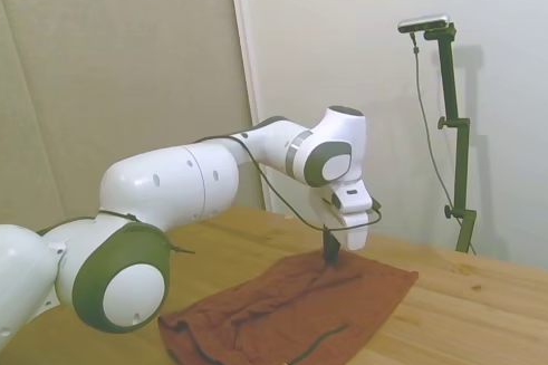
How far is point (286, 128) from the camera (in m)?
0.79
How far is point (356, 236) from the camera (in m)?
0.81
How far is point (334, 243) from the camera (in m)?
0.91
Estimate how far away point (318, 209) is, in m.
0.94
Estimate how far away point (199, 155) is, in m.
0.58
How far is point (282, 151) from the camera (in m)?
0.77
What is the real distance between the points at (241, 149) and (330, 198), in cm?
20.1
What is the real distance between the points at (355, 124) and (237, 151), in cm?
21.6
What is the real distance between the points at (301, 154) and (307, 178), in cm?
4.1
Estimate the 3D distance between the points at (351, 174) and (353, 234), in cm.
11.2
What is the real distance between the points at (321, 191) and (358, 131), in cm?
14.3
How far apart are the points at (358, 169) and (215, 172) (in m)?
0.34
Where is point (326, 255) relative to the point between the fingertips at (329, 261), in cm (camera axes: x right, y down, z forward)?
-0.8, -1.7, -1.2
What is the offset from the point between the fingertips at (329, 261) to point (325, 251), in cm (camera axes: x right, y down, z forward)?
-1.0, -2.4, -0.8
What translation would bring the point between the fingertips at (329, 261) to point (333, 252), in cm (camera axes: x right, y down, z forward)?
0.4, -2.5, -2.5
